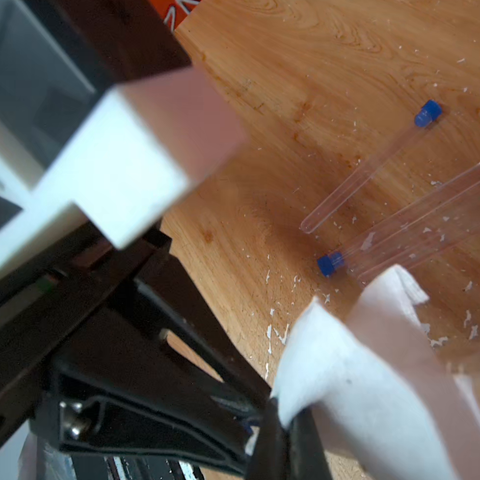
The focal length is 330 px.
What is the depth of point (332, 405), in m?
0.080
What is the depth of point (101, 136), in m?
0.064
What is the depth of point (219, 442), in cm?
11.5
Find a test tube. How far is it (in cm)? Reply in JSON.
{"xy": [431, 111], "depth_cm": 30.0}
